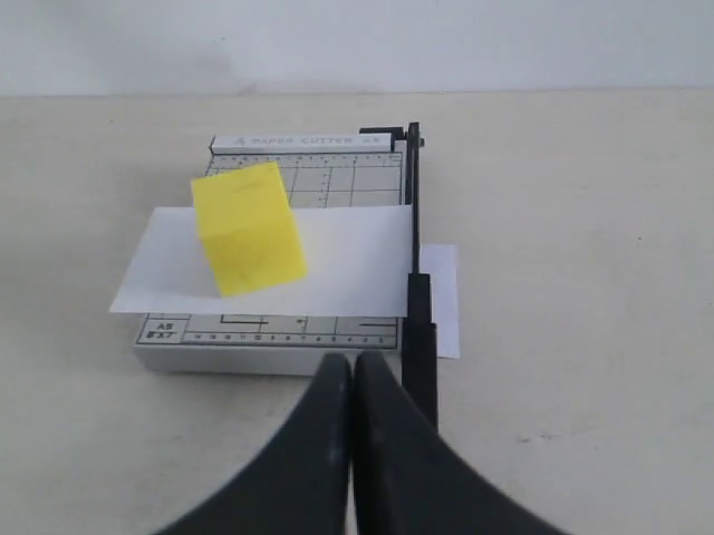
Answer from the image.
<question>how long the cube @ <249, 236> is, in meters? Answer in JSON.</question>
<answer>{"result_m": 0.083}</answer>
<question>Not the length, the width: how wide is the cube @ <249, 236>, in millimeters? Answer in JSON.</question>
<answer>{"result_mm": 58}</answer>
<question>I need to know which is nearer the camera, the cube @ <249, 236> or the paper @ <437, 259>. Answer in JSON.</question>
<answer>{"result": "cube"}</answer>
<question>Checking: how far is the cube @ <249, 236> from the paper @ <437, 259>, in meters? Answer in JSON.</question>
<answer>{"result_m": 0.163}</answer>
